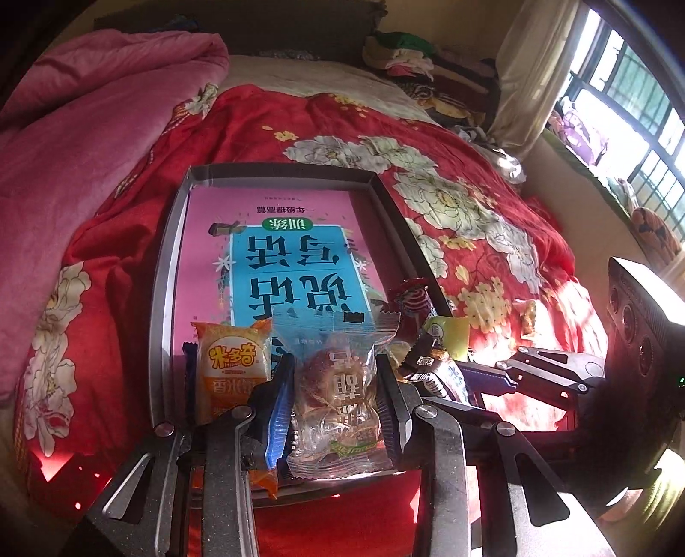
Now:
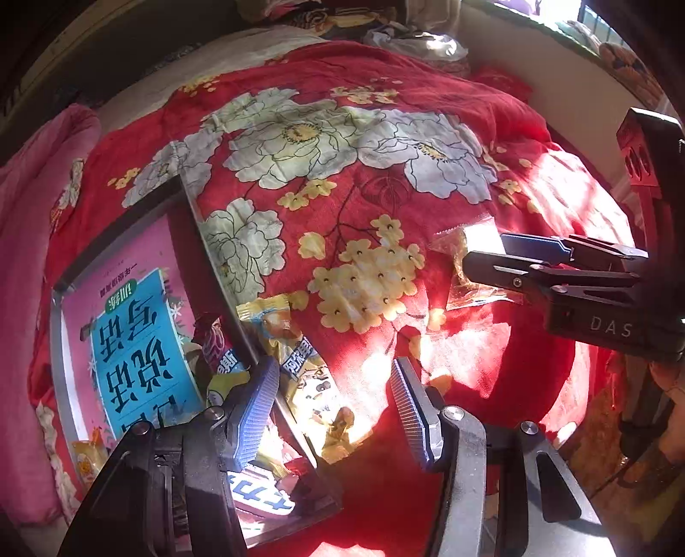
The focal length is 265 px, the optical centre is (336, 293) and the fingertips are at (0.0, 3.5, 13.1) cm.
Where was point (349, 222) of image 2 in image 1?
[481, 271]
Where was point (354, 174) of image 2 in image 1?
[484, 246]
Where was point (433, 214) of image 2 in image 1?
[515, 288]
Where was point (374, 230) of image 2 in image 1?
[492, 282]
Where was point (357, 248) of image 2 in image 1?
[484, 287]
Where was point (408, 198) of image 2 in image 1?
[507, 273]
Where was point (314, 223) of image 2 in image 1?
[464, 262]
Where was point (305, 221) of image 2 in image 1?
[459, 258]
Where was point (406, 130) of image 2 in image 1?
[508, 234]
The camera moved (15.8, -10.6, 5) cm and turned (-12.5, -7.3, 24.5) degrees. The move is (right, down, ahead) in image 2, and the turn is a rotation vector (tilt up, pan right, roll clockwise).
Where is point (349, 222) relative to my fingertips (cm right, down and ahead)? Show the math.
In image 1: (481, 271)
Lens distortion: too large to triangulate
Estimated depth ≈ 19.2 cm
Right of the camera ≈ 0.9 cm
Down from the camera ≈ -5.3 cm
Offset = (right, down, depth) - fingertips = (0.9, -5.3, 19.2) - (0.0, 3.5, 13.1) = (0.9, -8.8, 6.1) cm
Would the fingertips close on that exact spot? no
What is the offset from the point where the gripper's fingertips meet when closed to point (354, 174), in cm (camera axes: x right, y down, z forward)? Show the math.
In image 1: (484, 246)
Lens distortion: too large to triangulate
Estimated depth ≈ 20.5 cm
Right of the camera ≈ 1.5 cm
Down from the camera ≈ -9.9 cm
Offset = (right, down, depth) - fingertips = (1.5, -9.9, 20.5) - (0.0, 3.5, 13.1) = (1.5, -13.4, 7.4) cm
Would the fingertips close on that exact spot? no
